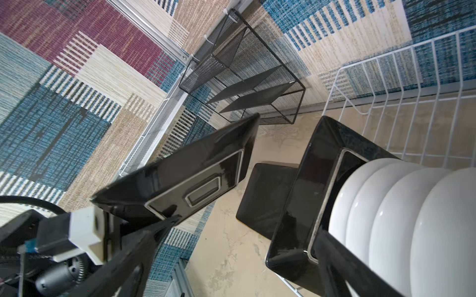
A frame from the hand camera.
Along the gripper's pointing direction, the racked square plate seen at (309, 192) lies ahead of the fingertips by 0.107 metres.
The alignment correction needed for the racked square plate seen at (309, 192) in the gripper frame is 0.098 metres to the right and 0.061 metres down.
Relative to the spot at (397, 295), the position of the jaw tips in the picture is higher.
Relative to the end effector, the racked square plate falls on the right.
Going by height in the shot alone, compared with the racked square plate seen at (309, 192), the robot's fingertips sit lower.
